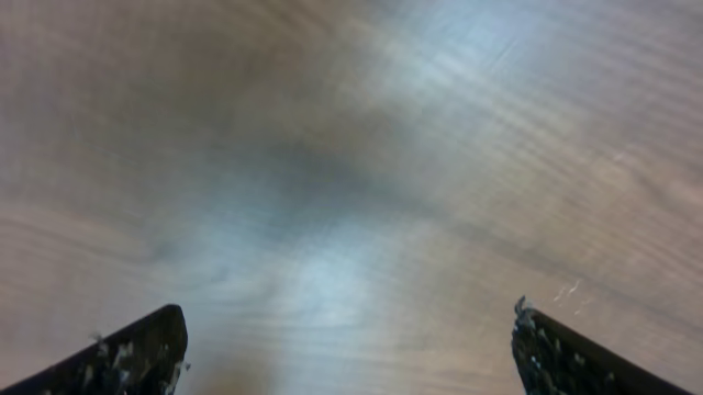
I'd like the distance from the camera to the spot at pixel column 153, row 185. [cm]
19.4
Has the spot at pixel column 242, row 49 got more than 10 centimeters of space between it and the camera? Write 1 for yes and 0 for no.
1
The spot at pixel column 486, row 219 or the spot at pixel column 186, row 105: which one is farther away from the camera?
spot at pixel column 486, row 219
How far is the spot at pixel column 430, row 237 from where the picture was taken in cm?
21.0
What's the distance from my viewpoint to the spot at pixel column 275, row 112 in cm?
18.0
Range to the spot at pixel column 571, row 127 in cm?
18.5
